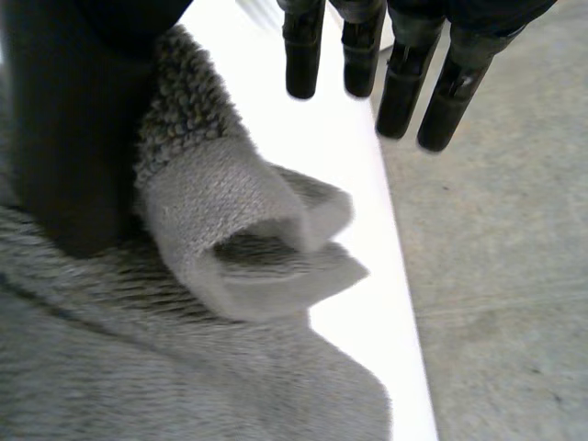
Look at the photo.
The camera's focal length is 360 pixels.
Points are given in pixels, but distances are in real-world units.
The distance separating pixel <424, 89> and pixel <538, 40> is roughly 20 centimeters.
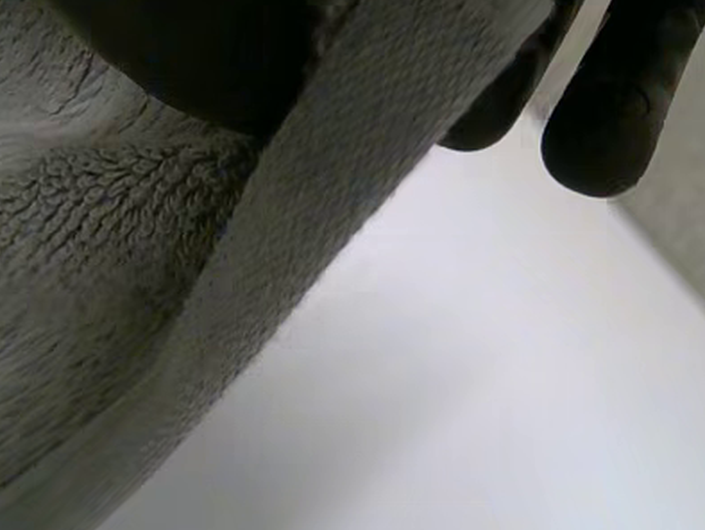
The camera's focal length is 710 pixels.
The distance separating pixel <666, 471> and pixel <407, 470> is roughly 20 centimeters.
